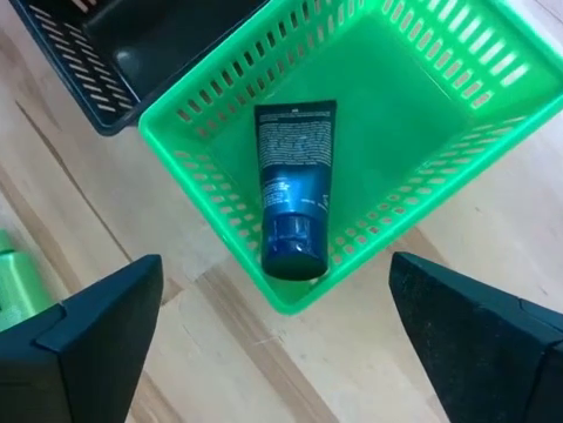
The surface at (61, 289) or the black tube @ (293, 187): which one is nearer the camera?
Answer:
The black tube @ (293, 187).
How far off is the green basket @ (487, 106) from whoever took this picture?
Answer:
7.8 in.
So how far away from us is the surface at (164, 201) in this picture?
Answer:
8.8 in.
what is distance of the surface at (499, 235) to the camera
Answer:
8.3 in.
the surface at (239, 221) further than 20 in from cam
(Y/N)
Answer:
N.
